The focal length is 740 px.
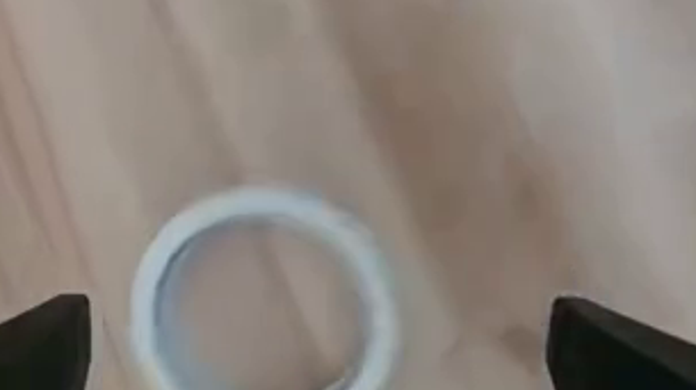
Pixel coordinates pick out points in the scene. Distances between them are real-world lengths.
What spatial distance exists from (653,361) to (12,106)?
10.32 inches

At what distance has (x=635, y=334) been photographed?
96 mm

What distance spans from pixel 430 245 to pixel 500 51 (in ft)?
0.241

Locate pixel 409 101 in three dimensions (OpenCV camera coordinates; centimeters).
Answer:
(2.1, -3.4, 27.2)

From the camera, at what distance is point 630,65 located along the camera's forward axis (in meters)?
0.266

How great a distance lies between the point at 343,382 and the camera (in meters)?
0.282

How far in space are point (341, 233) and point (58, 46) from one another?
0.133m

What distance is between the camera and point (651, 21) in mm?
264

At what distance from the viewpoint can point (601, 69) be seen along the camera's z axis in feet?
0.875

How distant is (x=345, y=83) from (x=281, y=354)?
0.351 ft

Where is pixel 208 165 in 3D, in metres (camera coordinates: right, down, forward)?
(-0.054, -0.011, 0.279)

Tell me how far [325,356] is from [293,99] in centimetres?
9.9

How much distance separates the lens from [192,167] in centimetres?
28.0

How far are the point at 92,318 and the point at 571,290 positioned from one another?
0.185m

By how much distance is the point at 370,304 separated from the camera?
0.265 metres

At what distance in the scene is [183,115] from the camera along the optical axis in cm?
27.7

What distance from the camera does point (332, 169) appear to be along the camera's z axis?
0.908 ft

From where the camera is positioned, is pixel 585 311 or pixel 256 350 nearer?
pixel 585 311

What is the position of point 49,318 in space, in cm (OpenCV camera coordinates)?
(-3.8, 1.6, 8.9)

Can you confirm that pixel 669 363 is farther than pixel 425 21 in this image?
No
